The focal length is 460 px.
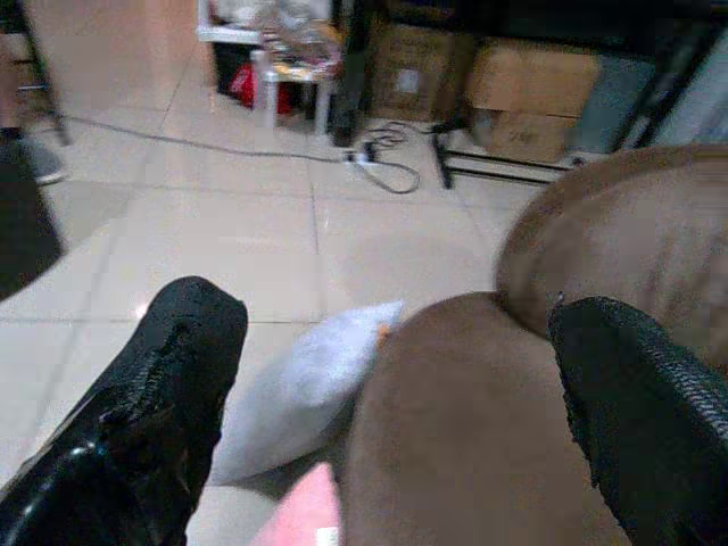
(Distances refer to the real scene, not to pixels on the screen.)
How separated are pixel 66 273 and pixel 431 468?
3.547 ft

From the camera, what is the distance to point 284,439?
697mm

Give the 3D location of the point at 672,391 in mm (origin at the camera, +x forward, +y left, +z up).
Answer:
(67, -45, -18)

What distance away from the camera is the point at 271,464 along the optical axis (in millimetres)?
774

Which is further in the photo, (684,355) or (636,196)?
(636,196)

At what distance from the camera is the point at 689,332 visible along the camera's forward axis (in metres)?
0.630

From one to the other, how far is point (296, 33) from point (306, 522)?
5.031ft

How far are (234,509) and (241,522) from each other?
27mm

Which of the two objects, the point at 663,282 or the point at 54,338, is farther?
the point at 54,338

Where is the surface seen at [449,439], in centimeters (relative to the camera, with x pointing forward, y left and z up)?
(54.4, -9.9, -19.8)

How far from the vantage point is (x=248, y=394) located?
820 millimetres

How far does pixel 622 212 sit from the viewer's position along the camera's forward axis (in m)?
0.616

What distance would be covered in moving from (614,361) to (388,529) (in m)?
0.475

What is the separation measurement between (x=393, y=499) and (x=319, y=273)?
0.848m

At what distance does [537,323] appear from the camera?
0.713 metres

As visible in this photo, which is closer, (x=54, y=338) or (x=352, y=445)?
(x=352, y=445)

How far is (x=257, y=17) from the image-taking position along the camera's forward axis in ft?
6.051

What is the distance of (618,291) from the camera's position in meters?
0.647

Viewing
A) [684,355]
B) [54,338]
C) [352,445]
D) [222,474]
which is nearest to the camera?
[684,355]

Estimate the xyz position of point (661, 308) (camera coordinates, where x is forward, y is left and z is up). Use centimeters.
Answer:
(63.7, -40.9, -5.2)

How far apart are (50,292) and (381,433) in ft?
3.200

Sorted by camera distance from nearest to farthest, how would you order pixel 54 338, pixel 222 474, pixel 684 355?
pixel 684 355 → pixel 222 474 → pixel 54 338

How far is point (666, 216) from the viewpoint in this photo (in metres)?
0.604
